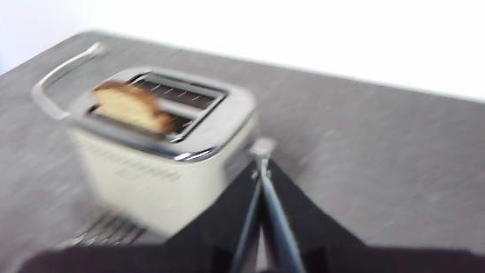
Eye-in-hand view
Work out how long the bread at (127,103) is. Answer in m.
0.108
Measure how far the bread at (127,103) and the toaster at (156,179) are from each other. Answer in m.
0.101
